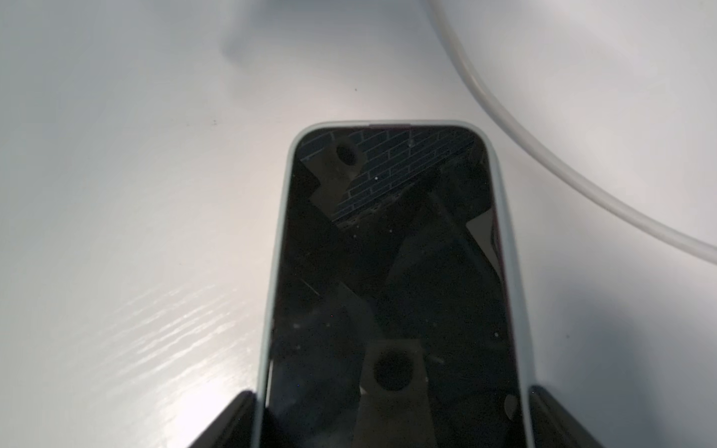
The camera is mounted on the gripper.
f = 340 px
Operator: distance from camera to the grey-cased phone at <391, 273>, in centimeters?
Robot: 10.5 centimeters
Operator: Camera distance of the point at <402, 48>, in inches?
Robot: 6.2 inches
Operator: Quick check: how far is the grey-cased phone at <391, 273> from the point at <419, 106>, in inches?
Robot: 3.0 inches
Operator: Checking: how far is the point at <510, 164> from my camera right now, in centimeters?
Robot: 13.0 centimeters
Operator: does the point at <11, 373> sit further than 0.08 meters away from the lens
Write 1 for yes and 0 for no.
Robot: 1
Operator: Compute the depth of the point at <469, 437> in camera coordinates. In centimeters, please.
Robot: 8.6 centimeters
